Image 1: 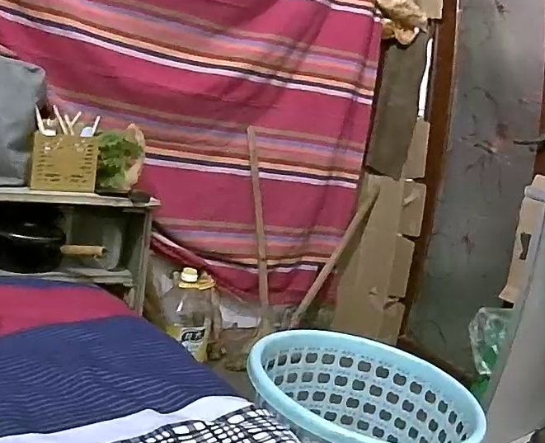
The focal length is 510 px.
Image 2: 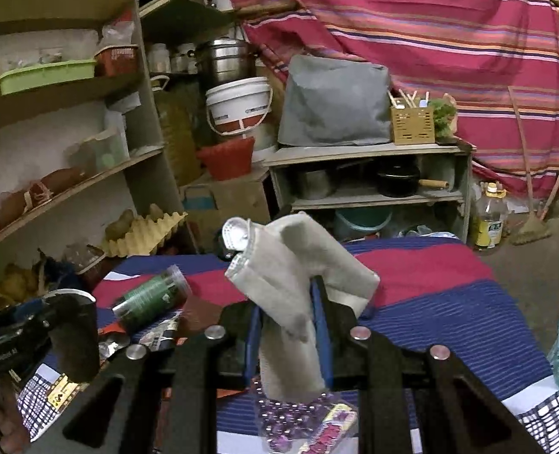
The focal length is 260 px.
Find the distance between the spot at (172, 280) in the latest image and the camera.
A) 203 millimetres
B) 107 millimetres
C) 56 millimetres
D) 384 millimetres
D
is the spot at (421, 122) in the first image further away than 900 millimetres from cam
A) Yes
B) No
A
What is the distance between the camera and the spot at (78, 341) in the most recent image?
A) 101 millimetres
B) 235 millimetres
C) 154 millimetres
C
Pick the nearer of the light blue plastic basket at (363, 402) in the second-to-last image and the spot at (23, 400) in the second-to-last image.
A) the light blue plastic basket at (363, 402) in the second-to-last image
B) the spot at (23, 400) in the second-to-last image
B
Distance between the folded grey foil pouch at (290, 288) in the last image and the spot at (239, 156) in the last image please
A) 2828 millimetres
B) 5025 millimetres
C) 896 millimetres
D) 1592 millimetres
C
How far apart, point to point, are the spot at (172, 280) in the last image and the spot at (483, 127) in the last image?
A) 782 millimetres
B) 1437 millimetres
B
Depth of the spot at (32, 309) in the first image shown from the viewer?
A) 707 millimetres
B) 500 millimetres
B
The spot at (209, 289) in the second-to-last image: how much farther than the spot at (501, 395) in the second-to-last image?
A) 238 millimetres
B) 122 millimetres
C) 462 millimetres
C
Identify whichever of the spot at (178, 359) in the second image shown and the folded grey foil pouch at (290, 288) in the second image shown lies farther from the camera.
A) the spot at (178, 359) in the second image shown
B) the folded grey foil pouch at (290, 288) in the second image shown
B
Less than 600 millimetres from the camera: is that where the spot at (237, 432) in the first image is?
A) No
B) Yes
B
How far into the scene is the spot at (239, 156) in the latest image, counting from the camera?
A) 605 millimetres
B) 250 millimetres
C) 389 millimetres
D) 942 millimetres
D
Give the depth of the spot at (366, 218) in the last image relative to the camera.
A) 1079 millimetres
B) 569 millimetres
A
